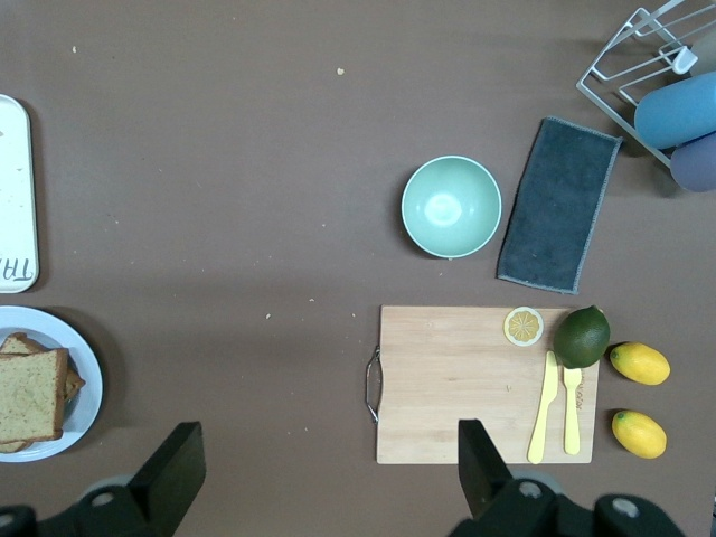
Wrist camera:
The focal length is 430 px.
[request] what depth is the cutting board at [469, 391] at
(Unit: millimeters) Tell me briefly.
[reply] From the viewpoint of this photo, the cutting board at [469, 391] is 634 millimeters away.
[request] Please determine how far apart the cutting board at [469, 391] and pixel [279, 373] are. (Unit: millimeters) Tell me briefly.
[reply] The distance separating the cutting board at [469, 391] and pixel [279, 373] is roughly 279 millimeters.
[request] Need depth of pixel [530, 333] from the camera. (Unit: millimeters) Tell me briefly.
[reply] Pixel [530, 333] lies at roughly 630 millimeters from the camera.
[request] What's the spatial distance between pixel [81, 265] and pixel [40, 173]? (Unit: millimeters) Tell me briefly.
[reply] The 3D distance between pixel [81, 265] and pixel [40, 173] comes to 136 millimeters.
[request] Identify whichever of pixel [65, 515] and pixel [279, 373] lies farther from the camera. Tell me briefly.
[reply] Comparing pixel [65, 515] with pixel [279, 373], the object at greater depth is pixel [279, 373].
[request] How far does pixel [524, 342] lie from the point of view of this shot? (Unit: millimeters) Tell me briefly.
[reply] The estimated depth of pixel [524, 342] from the camera is 631 millimeters.
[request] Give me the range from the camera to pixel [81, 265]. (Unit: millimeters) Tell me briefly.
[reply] Pixel [81, 265] is at a depth of 607 millimeters.
